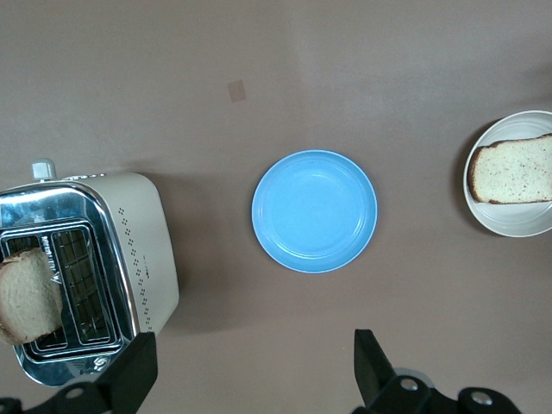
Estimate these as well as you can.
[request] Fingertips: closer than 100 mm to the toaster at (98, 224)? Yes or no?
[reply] No
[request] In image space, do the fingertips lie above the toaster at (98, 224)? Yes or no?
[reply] No.
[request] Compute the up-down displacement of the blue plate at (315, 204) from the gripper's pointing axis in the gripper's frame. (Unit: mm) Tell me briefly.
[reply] A correction of 38 mm up.
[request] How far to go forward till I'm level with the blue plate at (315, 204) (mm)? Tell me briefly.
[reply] 385 mm from the fingertips.
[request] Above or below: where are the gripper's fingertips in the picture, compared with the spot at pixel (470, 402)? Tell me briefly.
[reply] The gripper's fingertips appear above the spot at pixel (470, 402) in the picture.
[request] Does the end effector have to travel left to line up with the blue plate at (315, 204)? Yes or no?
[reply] No
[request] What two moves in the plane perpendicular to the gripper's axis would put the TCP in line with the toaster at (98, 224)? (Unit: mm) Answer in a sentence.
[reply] Go 191 mm left and 28 mm up.
